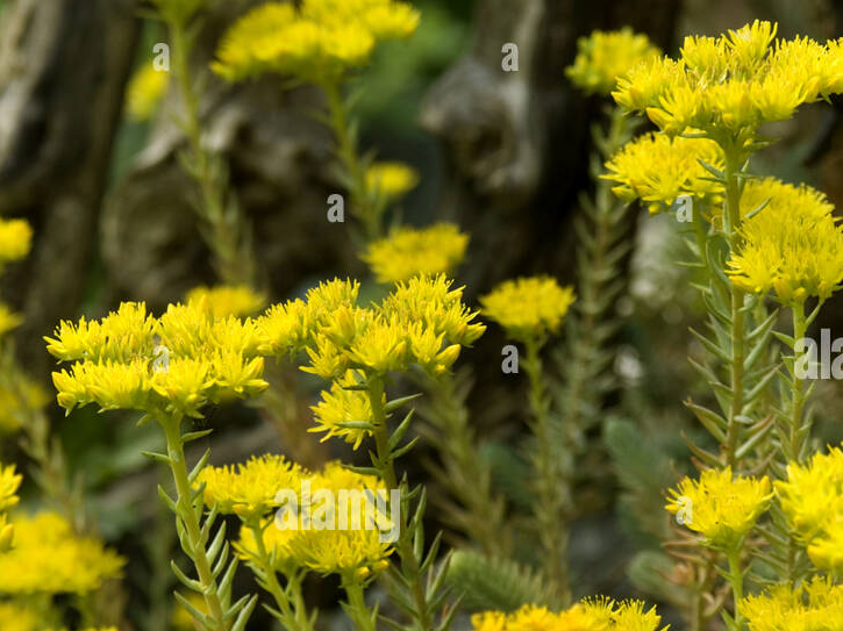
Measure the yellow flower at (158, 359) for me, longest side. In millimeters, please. 45
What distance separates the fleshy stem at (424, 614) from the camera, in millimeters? 536
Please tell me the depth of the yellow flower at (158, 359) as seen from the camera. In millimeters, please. 479
